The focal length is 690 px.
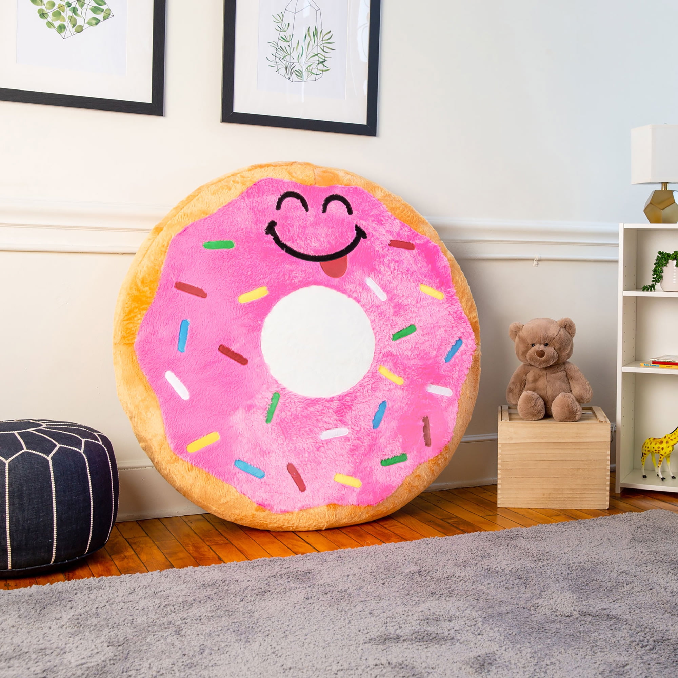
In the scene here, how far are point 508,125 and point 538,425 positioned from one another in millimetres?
1010

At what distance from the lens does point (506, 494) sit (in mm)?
2025

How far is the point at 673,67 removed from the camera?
2531 mm

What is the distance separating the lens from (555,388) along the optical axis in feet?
6.90

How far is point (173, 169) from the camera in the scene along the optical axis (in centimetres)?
190

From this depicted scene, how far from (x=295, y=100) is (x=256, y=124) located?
0.14 m

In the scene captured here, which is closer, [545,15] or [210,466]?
[210,466]

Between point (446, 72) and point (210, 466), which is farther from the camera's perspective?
point (446, 72)

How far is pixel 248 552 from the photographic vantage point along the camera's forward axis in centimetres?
165

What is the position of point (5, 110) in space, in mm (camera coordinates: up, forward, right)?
(570, 1724, -830)

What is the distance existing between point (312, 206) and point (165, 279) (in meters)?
0.44

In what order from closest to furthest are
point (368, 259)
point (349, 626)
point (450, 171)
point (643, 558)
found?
1. point (349, 626)
2. point (643, 558)
3. point (368, 259)
4. point (450, 171)

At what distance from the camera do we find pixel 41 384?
180 cm

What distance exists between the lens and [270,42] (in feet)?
6.38

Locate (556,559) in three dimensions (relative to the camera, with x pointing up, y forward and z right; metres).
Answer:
(-0.50, 1.58, 0.50)

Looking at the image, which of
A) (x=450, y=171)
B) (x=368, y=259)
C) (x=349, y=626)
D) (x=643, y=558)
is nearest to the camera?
(x=349, y=626)

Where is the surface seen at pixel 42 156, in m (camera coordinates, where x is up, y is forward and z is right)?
(0.47, 1.76, -0.76)

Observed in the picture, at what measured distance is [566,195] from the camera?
2408mm

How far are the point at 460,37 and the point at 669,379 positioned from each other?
1341mm

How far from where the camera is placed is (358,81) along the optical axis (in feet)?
6.79

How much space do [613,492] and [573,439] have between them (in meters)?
0.37

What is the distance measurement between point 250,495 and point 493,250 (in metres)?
1.16

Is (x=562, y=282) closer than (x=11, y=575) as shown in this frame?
No
